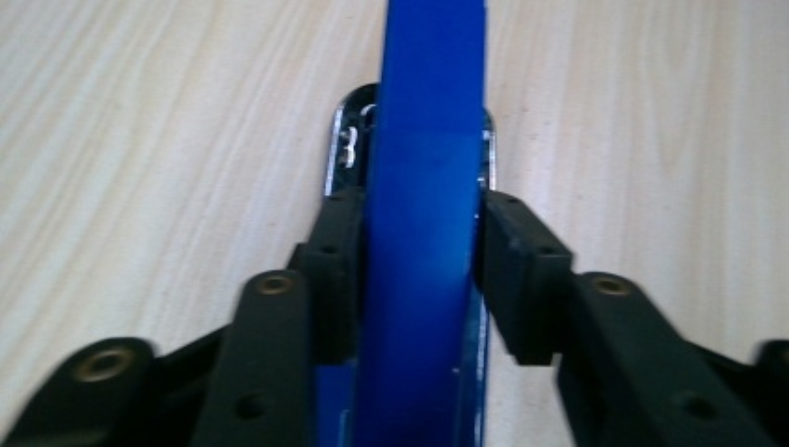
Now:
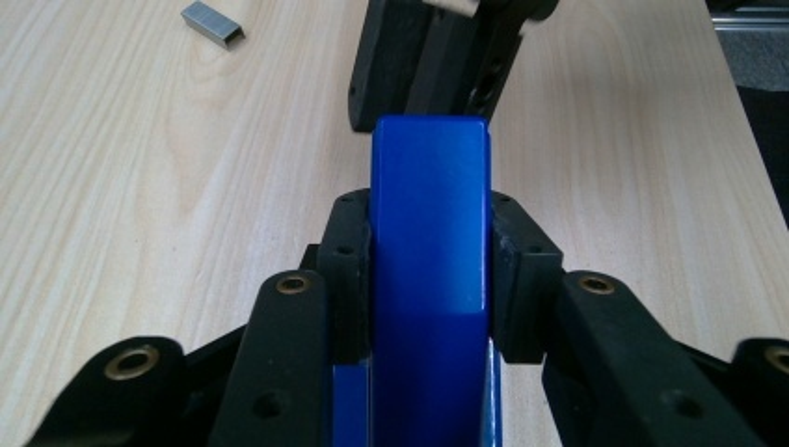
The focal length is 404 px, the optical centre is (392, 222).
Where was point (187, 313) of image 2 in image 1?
[254, 62]
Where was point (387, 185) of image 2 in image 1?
moved
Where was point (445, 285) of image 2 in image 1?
moved
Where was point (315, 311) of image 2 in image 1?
on the gripper
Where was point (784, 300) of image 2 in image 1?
out of view
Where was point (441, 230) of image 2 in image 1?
moved
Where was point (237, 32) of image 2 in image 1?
out of view
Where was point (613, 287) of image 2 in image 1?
on the gripper
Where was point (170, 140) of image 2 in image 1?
out of view
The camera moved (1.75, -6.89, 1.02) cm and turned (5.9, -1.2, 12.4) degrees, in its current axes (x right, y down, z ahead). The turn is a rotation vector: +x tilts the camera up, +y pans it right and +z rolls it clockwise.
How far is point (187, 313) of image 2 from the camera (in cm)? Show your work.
Match in image 1: (254, 62)
Lens distortion: small
Corrected for the turn = (254, 62) rotated by (-5.9, 1.2, -12.4) degrees = (242, 140)
Disparity in y = 140 − 313 = -173 px
Pixels from centre = 140 − 222 = -82 px
Depth = (focal length × move down − pixels from centre × move ahead) / disparity = (404 × (-6.89) − (-82) × 1.02) / (-173) = (-2783.56 − (-83.64)) / (-173) = -2699.92 / (-173) = 15.6 cm
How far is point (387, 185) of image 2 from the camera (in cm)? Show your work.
Match in image 1: it moved, so can't triangulate
Estimated depth ≈ 7.3 cm
